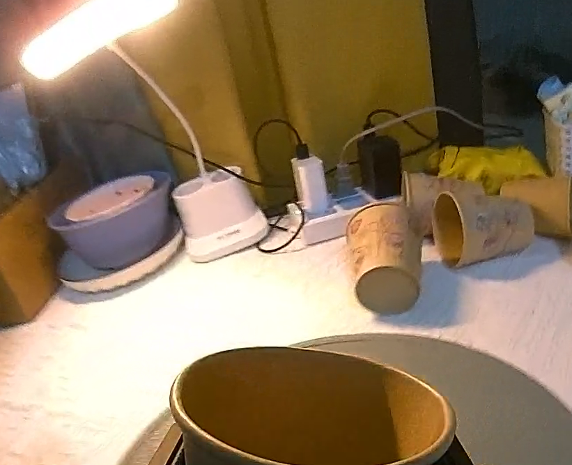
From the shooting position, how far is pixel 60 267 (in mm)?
516

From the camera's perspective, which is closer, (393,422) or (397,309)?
(393,422)

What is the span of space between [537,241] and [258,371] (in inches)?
15.16

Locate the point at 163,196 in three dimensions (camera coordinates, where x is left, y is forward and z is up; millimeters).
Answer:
(148, 509, 46)

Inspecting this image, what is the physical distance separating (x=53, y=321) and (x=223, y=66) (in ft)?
1.151

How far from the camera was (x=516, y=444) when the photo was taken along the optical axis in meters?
0.201

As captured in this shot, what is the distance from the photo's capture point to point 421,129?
515mm

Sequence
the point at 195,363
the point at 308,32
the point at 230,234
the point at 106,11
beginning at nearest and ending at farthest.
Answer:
the point at 195,363, the point at 106,11, the point at 308,32, the point at 230,234

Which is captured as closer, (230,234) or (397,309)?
(397,309)

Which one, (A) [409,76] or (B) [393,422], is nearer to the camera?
(B) [393,422]

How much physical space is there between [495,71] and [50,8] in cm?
61.1

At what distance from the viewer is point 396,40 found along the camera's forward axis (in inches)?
17.84

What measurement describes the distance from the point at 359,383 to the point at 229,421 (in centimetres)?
4.0

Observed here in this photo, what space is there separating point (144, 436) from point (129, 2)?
1.155ft

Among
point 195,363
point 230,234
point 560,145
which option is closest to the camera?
point 195,363

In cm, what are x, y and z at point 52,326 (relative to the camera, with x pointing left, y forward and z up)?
(27.1, 43.8, -9.6)

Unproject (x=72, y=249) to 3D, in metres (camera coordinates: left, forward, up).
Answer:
(0.268, 0.496, -0.011)

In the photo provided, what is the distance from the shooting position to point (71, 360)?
0.377 meters

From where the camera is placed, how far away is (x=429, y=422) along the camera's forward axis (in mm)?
98

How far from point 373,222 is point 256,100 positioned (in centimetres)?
23.9

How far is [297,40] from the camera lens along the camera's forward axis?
0.462m

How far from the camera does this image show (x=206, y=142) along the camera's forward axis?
527 millimetres

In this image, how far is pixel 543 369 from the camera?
250mm
